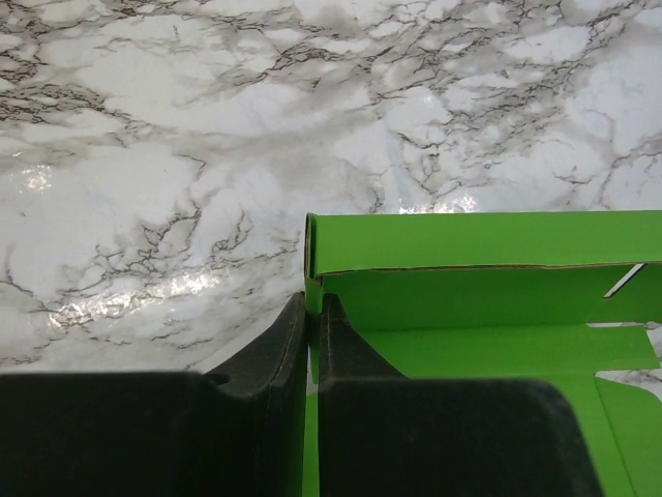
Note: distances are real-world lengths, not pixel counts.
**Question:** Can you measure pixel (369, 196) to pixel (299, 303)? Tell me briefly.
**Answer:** ~12.4cm

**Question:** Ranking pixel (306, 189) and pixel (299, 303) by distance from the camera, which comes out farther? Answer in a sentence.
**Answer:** The farther one is pixel (306, 189).

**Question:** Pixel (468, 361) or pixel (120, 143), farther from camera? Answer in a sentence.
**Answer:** Pixel (120, 143), it's more distant.

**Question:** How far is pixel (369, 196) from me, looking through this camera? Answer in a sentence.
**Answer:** It's roughly 24.1cm from the lens.

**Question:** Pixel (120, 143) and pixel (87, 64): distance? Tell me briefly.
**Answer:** Straight line: 4.8cm.

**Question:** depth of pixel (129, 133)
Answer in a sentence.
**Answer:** Its depth is about 21.8cm.

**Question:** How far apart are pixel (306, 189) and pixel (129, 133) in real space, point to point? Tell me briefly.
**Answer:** roughly 10.1cm

